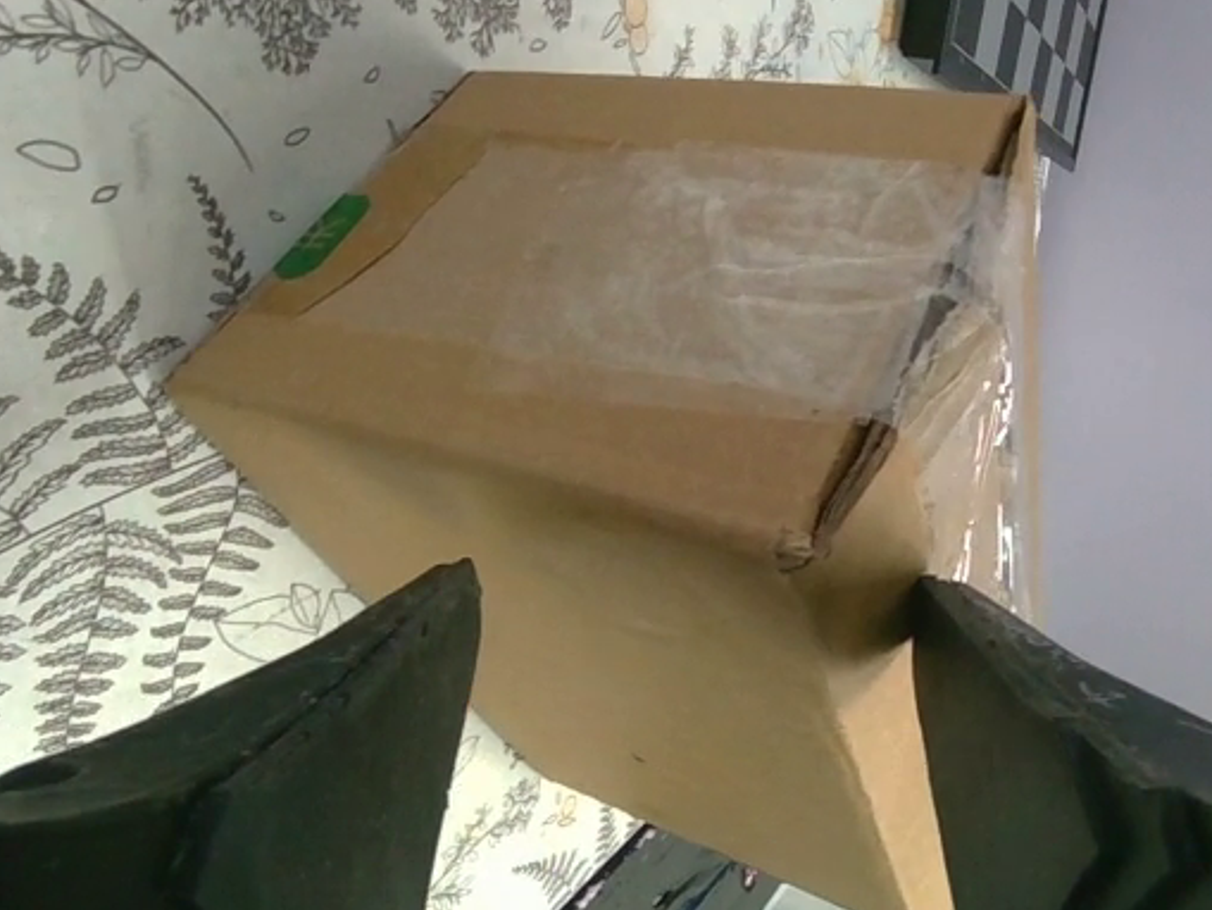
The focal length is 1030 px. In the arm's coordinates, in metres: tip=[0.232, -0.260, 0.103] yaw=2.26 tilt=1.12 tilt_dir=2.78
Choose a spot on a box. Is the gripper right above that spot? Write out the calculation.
Box: pixel (622, 365)
Going straight down, the gripper lands at: (628, 581)
Gap right in the image ≈ 0.000 m
Gap up in the image ≈ 0.034 m
Image right, in the arm's axes = (cos(yaw), sin(yaw)) = (cos(2.26), sin(2.26)) = (-0.636, 0.772)
Image up, in the arm's axes = (-sin(yaw), cos(yaw)) = (-0.772, -0.636)
Move = gap right · image right + gap up · image up = 0.000 · (-0.636, 0.772) + 0.034 · (-0.772, -0.636) = (-0.026, -0.022) m
New position = tip + move = (0.232, -0.260) + (-0.026, -0.022) = (0.206, -0.282) m
Length of the move = √((-0.026)² + (-0.022)²) = 0.034 m
Lined up (within 0.02 m)? 0.034 ≥ 0.02, so no
